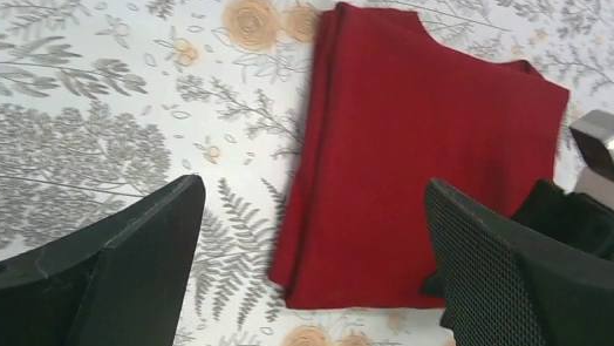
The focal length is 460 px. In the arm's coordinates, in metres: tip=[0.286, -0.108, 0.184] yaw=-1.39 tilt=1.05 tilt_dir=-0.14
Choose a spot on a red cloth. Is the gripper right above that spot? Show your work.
Red cloth: at (408, 110)
Going straight down, the gripper lands at: (189, 181)
Offset right in the image: about 0.157 m
Offset up in the image: about 0.053 m
Image right, in the arm's axes = (cos(yaw), sin(yaw)) = (cos(-1.39), sin(-1.39)) = (0.180, -0.984)
Image up, in the arm's axes = (-sin(yaw), cos(yaw)) = (0.984, 0.180)
Move = offset right * image right + offset up * image up = 0.157 * (0.180, -0.984) + 0.053 * (0.984, 0.180) = (0.080, -0.145) m
New position = tip + move = (0.286, -0.108) + (0.080, -0.145) = (0.366, -0.253) m
Length of the move = sqrt(0.080^2 + (-0.145)^2) = 0.166 m
Lined up (within 0.02 m)? 0.166 >= 0.02, so no
